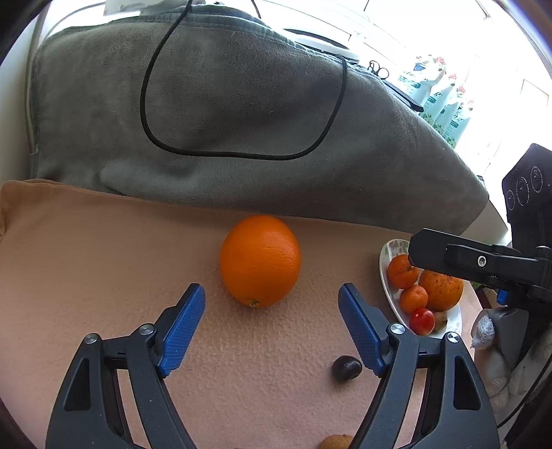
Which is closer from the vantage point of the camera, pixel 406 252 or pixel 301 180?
pixel 301 180

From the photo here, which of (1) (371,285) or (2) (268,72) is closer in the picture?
(2) (268,72)

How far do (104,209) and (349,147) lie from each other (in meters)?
0.256

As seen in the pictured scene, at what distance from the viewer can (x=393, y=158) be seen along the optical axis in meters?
0.196

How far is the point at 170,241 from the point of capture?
181mm

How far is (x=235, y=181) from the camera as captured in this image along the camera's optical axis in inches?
7.45

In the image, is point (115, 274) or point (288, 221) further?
point (288, 221)

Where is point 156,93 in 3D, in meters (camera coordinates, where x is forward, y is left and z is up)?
(0.123, 0.091, 0.107)

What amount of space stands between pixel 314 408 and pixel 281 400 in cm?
2.8

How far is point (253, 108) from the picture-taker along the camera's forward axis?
152mm

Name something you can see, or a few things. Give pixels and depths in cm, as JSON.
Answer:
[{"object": "tan mat", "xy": [103, 262], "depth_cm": 13.9}, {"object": "large orange", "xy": [259, 259], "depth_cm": 14.2}]

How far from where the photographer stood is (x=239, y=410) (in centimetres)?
10.4

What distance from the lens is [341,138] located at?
18.2 cm

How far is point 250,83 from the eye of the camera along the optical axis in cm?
13.4

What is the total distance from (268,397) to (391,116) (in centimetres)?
27.1

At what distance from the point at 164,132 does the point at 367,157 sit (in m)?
0.192

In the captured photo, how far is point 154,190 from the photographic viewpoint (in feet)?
0.604

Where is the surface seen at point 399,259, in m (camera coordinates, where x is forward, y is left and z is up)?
(0.212, -0.147, -0.034)
